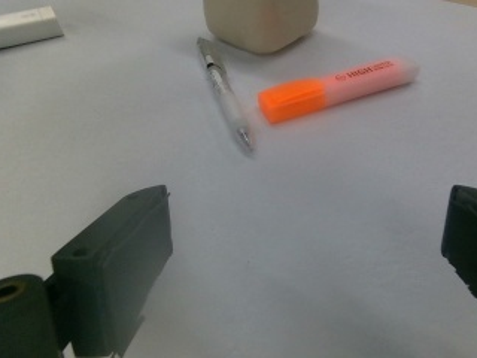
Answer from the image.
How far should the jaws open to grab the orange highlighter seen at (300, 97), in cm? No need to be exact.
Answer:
About 2cm, judging by the image.
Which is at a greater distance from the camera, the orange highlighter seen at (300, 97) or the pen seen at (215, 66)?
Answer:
The more distant is the pen.
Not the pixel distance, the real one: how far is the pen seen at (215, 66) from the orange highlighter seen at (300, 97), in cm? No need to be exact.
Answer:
That's roughly 8cm.
